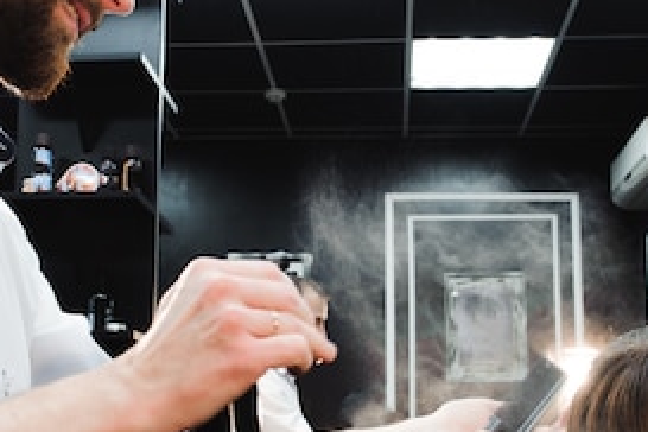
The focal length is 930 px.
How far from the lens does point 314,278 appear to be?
5.83 metres

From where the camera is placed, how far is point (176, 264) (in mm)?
5869

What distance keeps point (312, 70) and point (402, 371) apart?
194cm

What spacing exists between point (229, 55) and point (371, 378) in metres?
2.14

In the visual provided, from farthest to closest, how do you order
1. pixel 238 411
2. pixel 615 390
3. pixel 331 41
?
pixel 331 41
pixel 615 390
pixel 238 411

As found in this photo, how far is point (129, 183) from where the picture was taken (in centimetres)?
270

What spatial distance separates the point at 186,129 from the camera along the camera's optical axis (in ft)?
19.3

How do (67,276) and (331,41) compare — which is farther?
(331,41)

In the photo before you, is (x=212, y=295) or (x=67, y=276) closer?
(x=212, y=295)

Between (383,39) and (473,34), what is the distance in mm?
436

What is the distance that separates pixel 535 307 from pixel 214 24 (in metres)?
2.64

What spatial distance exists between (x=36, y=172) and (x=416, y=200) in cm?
338

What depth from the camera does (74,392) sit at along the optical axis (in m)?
0.66

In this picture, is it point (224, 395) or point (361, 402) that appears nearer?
point (224, 395)

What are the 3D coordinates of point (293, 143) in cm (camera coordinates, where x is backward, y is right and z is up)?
(-598, -20, 45)

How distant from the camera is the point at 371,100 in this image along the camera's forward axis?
5.39 metres

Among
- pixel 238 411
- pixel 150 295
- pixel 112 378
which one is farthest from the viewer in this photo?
pixel 150 295

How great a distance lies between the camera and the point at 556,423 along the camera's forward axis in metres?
1.88

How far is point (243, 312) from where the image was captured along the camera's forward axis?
0.70 meters

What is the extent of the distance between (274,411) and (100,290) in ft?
4.02

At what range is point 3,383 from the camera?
3.04ft

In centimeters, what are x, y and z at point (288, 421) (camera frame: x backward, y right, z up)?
(-369, -14, -83)

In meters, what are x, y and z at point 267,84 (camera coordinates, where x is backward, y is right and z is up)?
(-5.21, -0.31, 0.72)
